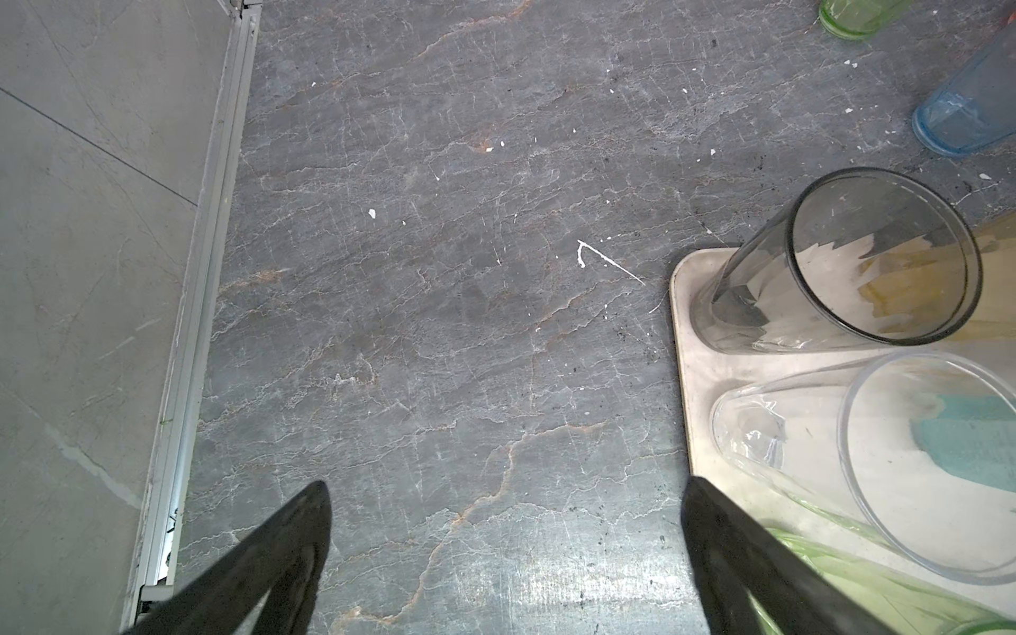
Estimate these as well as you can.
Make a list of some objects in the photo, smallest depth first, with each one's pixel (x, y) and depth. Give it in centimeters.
- clear plastic cup: [863, 257]; 21.2 cm
- white tray: [705, 373]; 29.1 cm

